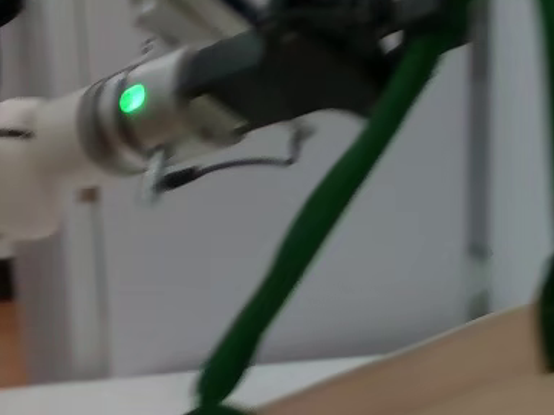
depth from camera for the spot at 56,320
Spell it out. Answer: ninety-one centimetres
depth from camera for the spot at 198,141
Spell it out. Answer: forty-nine centimetres
depth from camera for the spot at 375,203
Spell it out. Answer: ninety centimetres
depth from camera for the spot at 524,284
Spell it out. Answer: eighty-nine centimetres
depth from camera for the spot at 512,284
Spell it out. Answer: ninety-one centimetres
depth from camera for the spot at 160,299
Spell it out. Answer: eighty-five centimetres
